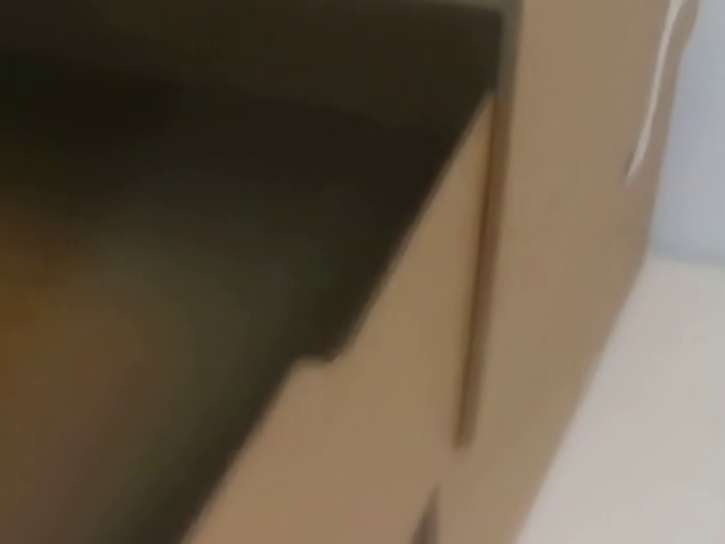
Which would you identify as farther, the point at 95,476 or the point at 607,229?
the point at 607,229

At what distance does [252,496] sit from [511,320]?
17.3 cm

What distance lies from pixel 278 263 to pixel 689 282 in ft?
1.14

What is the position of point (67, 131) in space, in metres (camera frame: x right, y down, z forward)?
(-0.120, -0.057, 0.508)

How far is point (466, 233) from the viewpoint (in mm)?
322

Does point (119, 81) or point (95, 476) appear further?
point (119, 81)

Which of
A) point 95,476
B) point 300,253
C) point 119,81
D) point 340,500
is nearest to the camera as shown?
point 340,500

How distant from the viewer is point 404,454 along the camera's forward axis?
321mm

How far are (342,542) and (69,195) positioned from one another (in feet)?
0.74

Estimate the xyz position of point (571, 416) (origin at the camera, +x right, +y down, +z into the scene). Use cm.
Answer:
(10.3, 7.1, 58.9)

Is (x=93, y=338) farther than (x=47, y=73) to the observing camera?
No

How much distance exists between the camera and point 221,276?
1.393 feet

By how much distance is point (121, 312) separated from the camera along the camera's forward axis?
41.3 centimetres

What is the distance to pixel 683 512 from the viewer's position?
1.756 ft

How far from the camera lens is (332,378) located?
252mm

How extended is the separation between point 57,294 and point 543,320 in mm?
173

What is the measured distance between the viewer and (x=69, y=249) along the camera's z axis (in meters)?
0.44

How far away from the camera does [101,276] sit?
1.411ft

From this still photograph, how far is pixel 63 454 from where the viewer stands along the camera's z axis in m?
0.36

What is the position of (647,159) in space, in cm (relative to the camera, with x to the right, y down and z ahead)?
(14.2, -5.6, 60.8)

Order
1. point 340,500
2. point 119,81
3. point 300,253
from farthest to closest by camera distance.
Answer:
point 119,81 > point 300,253 > point 340,500

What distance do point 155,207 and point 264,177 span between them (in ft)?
0.14
